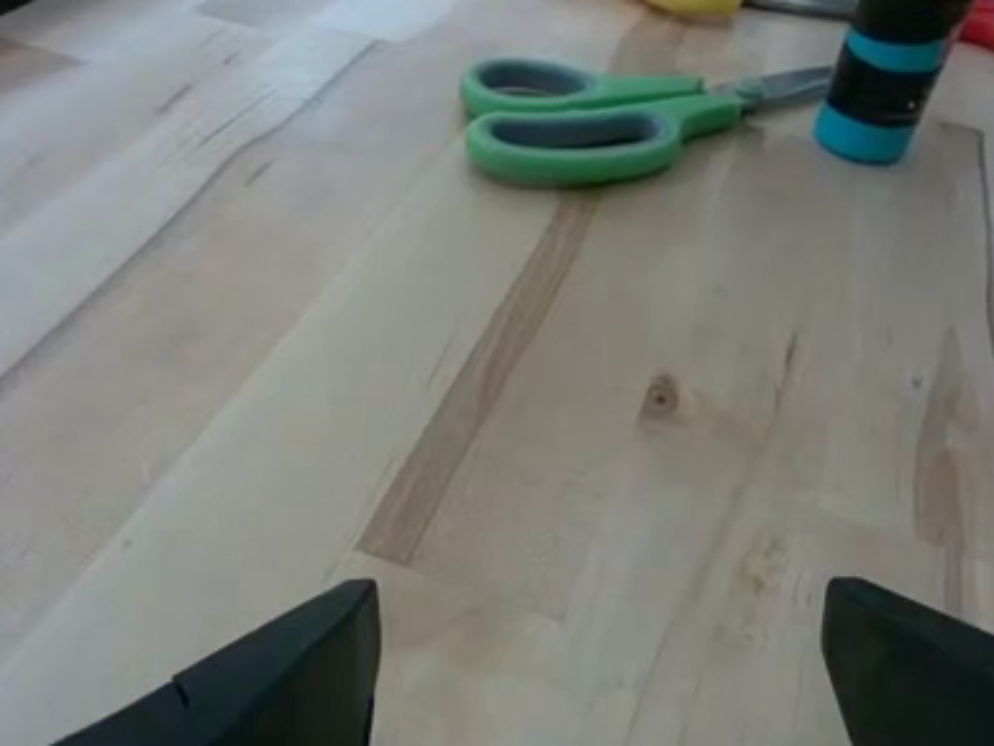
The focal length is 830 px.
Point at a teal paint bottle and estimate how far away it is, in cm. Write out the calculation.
Position in the image: (897, 42)
Edges: (844, 49), (931, 86)
Size in pixels = √((931 - 844)² + (86 - 49)²) = 95 px
Real size ≈ 3.1 cm
Distance from the camera = focal length × real size / size in pixels = 830 × 3.1 / 95 = 27.1 cm
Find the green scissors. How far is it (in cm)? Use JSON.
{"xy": [572, 126], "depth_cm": 26.9}
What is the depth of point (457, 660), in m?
0.151
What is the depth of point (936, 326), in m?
0.231
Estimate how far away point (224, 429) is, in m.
0.183
